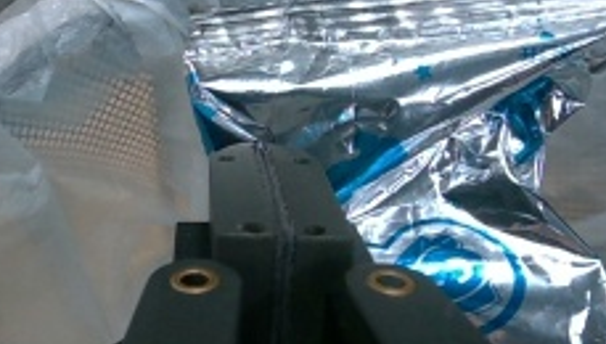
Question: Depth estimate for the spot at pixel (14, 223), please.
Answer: 6.0 inches

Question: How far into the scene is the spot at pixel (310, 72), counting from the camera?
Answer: 5.7 inches

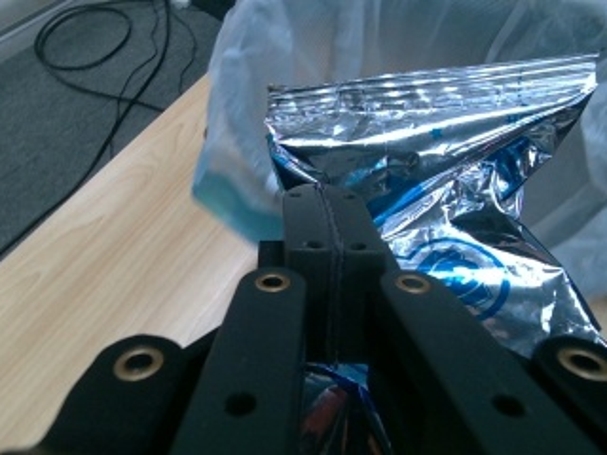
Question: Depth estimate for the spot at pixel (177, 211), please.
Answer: 18.2 inches

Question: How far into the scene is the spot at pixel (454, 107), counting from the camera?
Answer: 5.7 inches

